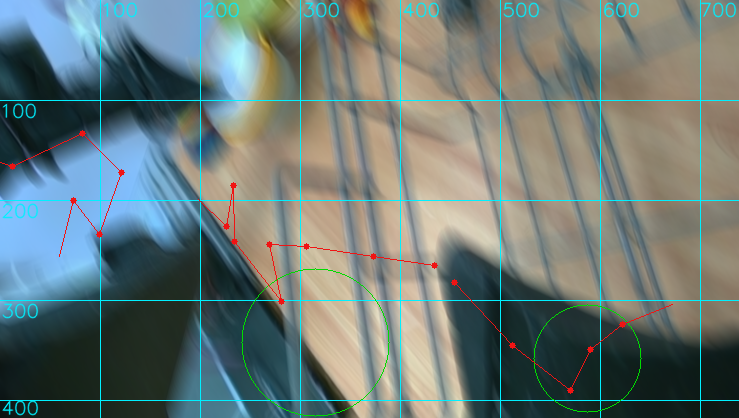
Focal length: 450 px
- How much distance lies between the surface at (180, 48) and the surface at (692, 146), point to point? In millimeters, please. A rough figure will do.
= 745
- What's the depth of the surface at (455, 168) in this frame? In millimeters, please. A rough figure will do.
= 401
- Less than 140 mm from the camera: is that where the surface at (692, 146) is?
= No.
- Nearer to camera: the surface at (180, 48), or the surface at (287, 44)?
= surface at (287, 44)
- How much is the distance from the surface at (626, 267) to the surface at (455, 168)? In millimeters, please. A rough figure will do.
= 152
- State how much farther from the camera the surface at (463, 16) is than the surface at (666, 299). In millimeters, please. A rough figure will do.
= 84
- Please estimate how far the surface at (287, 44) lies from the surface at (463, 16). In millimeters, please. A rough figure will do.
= 239
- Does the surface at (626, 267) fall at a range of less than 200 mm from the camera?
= No.
